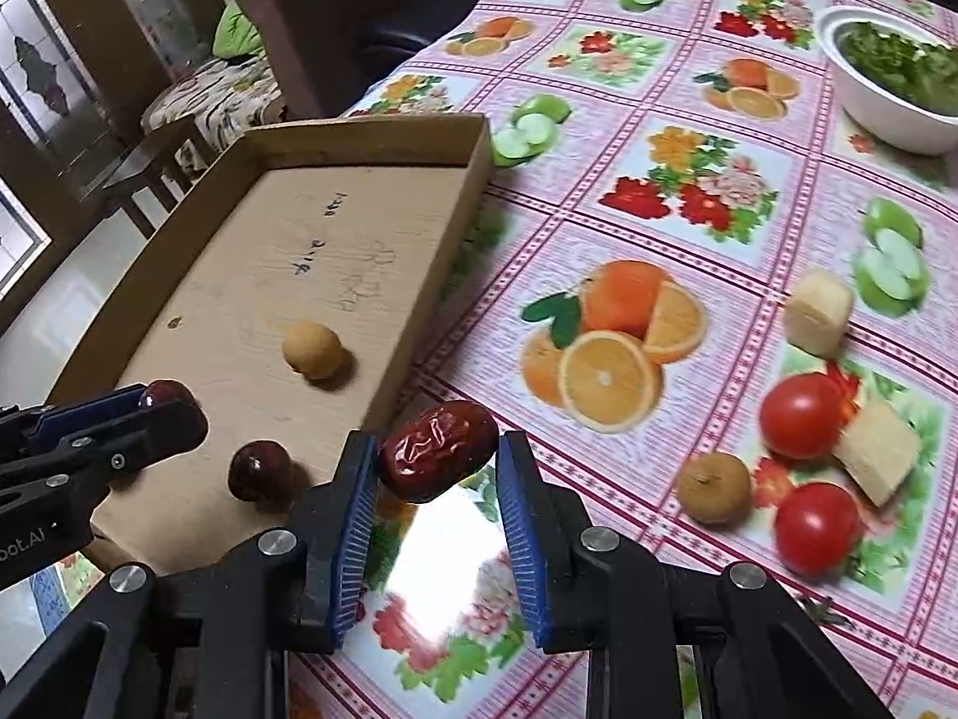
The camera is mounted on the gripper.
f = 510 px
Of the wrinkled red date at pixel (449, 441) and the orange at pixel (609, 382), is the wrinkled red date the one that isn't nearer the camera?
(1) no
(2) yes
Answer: (1) no
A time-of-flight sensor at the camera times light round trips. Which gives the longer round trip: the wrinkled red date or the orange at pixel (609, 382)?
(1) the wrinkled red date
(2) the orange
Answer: (2) the orange
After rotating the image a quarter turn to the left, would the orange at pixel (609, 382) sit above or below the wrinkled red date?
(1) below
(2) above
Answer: (2) above
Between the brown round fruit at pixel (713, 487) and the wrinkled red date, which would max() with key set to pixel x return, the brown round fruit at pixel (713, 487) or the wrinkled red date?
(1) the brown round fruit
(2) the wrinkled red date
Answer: (1) the brown round fruit
